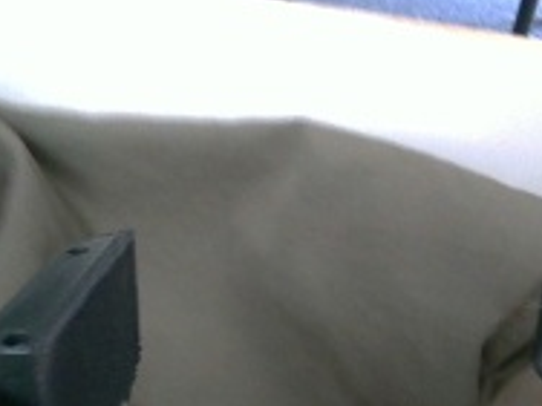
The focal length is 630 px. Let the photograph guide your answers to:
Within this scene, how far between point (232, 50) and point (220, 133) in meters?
0.028

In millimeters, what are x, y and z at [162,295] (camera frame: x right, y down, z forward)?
(-36, 31, 209)

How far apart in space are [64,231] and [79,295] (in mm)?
145

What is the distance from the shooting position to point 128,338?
91 mm

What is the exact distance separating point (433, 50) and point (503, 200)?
0.041 metres

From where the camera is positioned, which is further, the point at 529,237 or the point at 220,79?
the point at 220,79

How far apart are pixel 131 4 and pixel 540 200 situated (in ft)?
0.421

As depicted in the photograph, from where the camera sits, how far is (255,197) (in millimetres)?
195

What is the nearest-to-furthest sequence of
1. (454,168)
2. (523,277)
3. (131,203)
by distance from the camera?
(523,277), (454,168), (131,203)

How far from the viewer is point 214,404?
18.1 cm

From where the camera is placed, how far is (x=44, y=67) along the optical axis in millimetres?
226

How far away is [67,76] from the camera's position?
0.737ft

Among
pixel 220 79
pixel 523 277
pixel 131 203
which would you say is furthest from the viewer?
pixel 131 203

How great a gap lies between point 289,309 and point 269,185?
0.126 feet

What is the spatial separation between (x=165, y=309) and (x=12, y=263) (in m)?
0.050

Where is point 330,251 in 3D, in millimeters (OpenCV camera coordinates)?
(16, 13, 165)

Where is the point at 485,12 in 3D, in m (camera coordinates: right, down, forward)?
(0.418, -0.368, 1.241)

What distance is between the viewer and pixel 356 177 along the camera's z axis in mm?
168

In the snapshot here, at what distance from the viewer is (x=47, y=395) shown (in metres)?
0.065

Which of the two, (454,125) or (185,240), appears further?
(185,240)

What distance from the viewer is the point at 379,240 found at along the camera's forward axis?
0.522 feet

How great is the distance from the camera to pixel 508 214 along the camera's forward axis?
0.503 feet

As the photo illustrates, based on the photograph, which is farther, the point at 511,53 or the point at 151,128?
the point at 151,128
